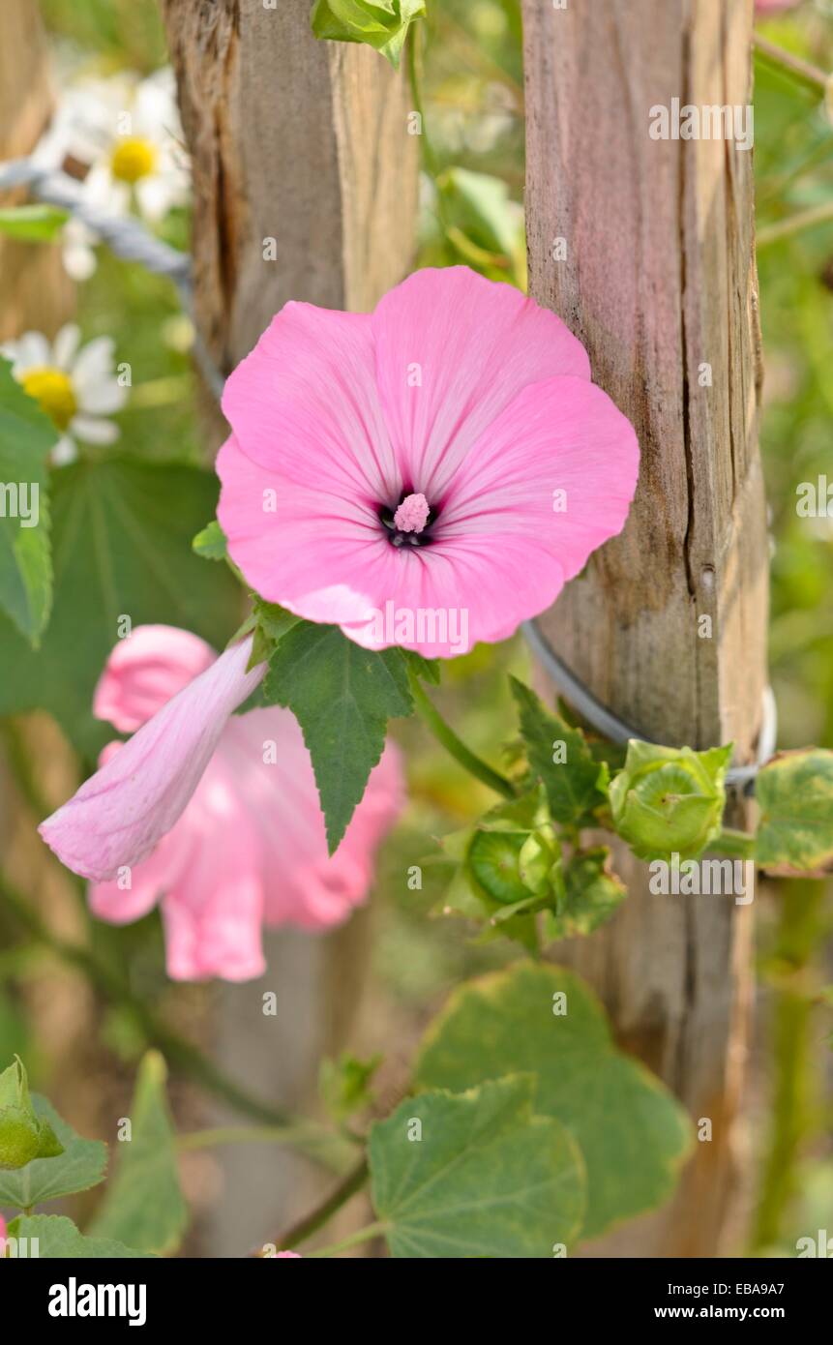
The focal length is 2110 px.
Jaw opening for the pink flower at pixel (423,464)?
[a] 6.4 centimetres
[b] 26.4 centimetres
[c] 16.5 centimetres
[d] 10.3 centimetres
a
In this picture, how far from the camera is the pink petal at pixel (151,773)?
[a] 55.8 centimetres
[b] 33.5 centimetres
b
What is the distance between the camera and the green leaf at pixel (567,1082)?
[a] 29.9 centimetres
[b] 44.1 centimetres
b
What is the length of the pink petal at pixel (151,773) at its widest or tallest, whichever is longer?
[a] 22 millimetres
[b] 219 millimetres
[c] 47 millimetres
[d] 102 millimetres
c
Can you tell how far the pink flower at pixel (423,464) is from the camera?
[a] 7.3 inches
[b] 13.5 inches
b
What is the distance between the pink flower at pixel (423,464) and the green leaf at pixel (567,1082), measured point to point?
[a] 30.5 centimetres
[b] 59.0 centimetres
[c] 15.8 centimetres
c
